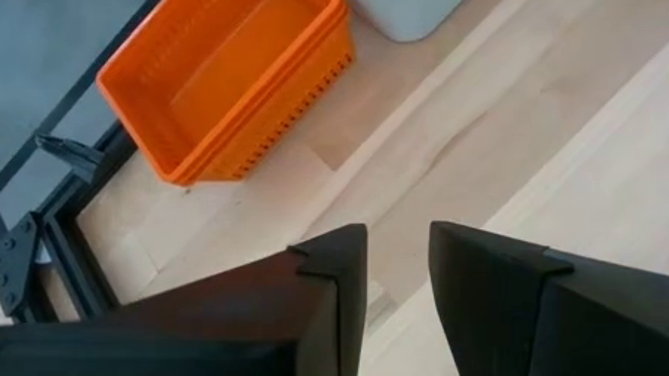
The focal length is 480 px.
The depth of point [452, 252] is 9.3 centimeters.
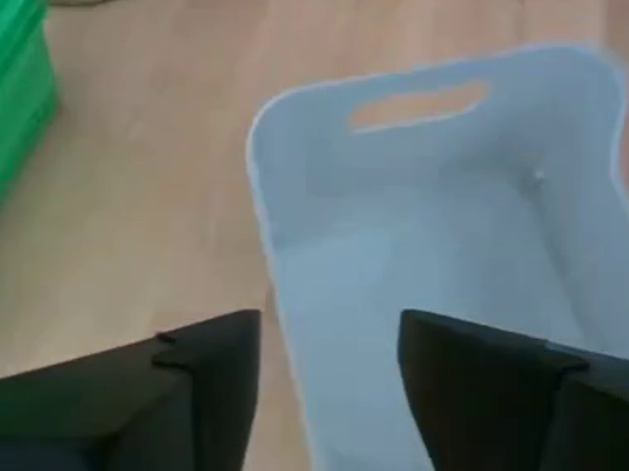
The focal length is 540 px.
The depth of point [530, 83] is 24.2 centimeters.
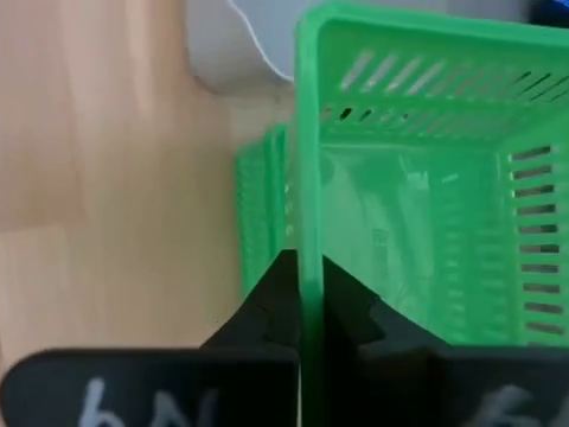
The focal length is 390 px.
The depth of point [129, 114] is 20.4 centimeters.
